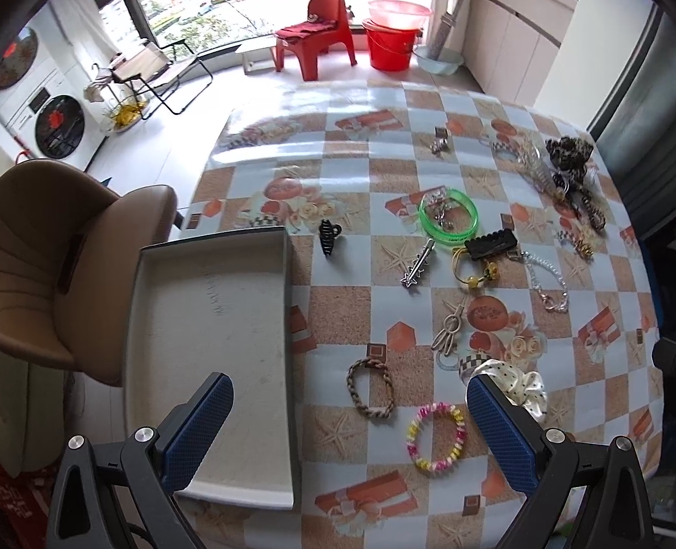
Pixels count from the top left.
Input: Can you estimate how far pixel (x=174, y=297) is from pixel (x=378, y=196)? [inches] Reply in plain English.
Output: ~11in
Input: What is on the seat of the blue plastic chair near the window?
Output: The plastic chair near the window is red, not blue, and it has a red patterned cloth or cushion on its seat.
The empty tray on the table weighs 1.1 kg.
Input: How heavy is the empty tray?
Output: The empty tray weighs 1.1 kg.
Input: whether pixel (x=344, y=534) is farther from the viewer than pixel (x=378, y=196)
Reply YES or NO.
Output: NO.
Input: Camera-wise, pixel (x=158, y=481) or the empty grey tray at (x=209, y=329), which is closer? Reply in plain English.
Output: Pixel (x=158, y=481) is nearer.
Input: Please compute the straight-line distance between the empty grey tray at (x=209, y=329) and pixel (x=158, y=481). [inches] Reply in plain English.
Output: 10in or so.
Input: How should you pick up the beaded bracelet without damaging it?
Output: Grip it gently by a small section of beads and lift slowly so the string isn't overstretched.
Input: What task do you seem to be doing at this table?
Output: Tidying hair accessories and jewellery
